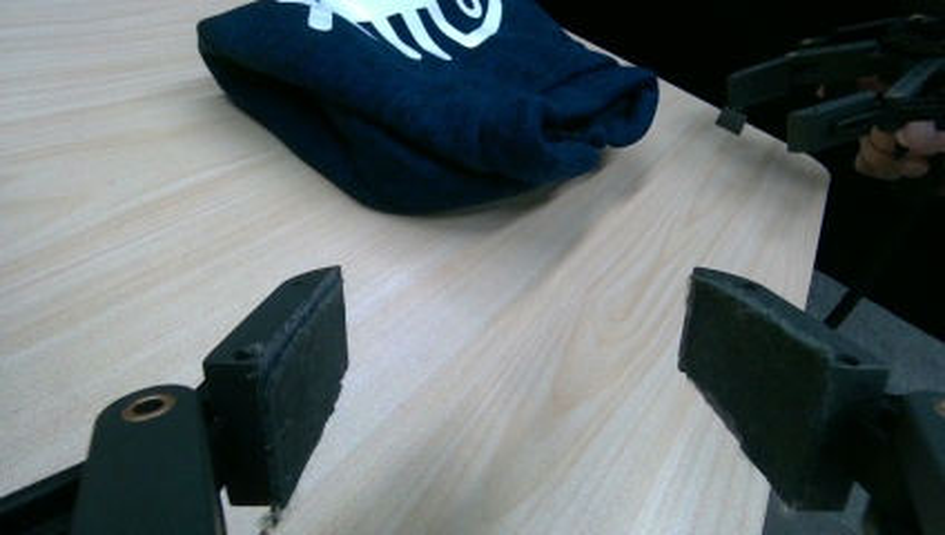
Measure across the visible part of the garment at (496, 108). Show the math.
Physical span ~ 21.5 cm
Opposite edges: (239, 108), (656, 108)
Span in pixels = 656 - 239 = 417 px
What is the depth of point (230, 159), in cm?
20.1
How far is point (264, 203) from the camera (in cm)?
18.8
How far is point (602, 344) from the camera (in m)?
0.18
